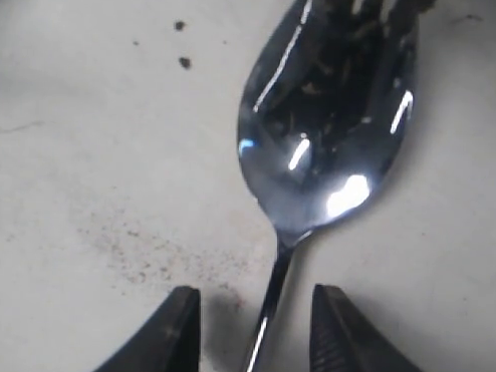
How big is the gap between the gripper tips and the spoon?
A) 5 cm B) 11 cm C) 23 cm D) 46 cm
A)
